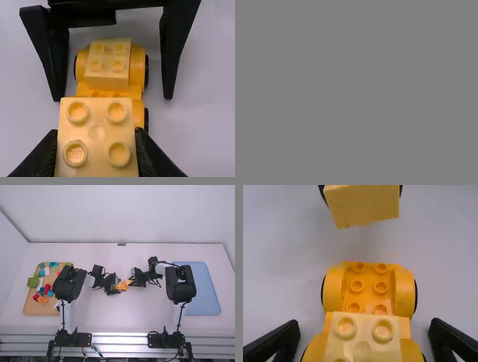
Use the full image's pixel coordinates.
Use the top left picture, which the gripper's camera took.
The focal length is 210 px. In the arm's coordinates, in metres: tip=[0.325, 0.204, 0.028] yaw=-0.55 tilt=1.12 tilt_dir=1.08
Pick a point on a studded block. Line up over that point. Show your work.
Studded block: pixel (97, 117)
Going straight down, the gripper lands at: (96, 140)
Error right in the image ~ 0.002 m
Error up in the image ~ 0.006 m
Image right, in the arm's axes = (cos(yaw), sin(yaw)) = (cos(-0.55), sin(-0.55)) = (0.853, -0.523)
Image up, in the arm's axes = (-sin(yaw), cos(yaw)) = (0.523, 0.853)
Move = error right * image right + error up * image up = 0.002 * (0.853, -0.523) + 0.006 * (0.523, 0.853) = (0.005, 0.004) m
Goal = tip + move = (0.325, 0.204) + (0.005, 0.004) = (0.330, 0.208) m
Length of the move = sqrt(0.005**2 + 0.004**2) = 0.006 m
Lined up already (within 0.02 m)? 0.006 < 0.02, so yes
